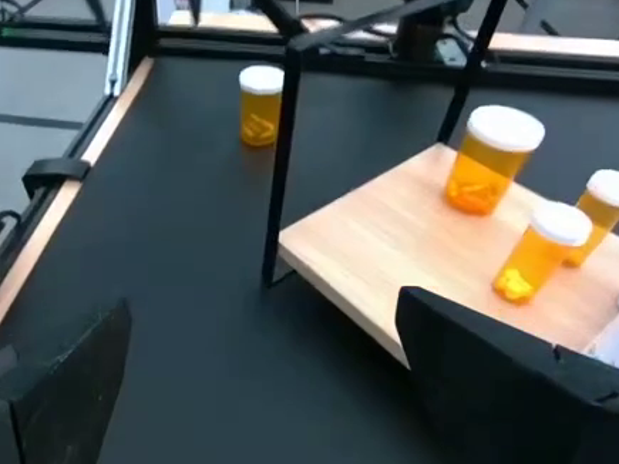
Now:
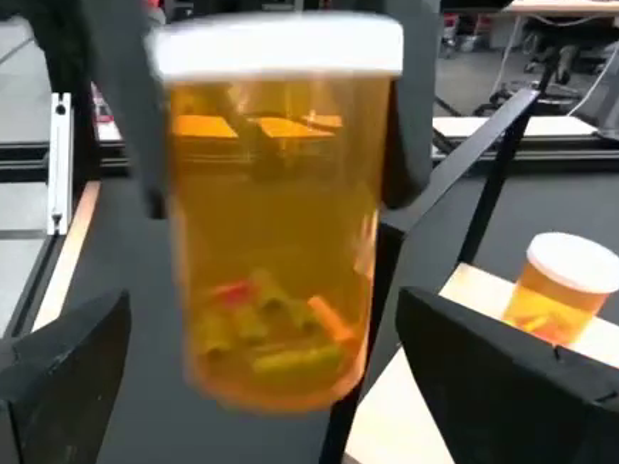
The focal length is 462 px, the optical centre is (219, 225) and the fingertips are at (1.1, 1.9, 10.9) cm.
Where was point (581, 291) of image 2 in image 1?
[503, 151]
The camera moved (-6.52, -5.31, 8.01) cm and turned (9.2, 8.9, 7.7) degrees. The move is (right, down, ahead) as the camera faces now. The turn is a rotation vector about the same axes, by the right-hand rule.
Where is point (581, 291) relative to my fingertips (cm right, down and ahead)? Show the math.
Same point in image 1: (503, 151)
Lens distortion: small
With the camera's turn undone = (503, 151) rotated by (-9.2, -8.9, -7.7) degrees = (402, 199)
Disparity in x = 402 - 581 = -179 px
Pixels from centre = 402 - 219 = 183 px
Depth = (focal length * move right - pixels from centre * move ahead) / disparity = (462 * (-6.52) - 183 * 8.01) / (-179) = (-3012.24 - 1465.83) / (-179) = -4478.07 / (-179) = 25.0 cm
Right of the camera ≈ 19.9 cm
Down from the camera ≈ 3.6 cm
From the fingertips = (right, down, depth) - fingertips = (19.9, 3.6, 25.0) - (1.1, 1.9, 10.9) = (18.8, 1.7, 14.1) cm
Between the fingers? no
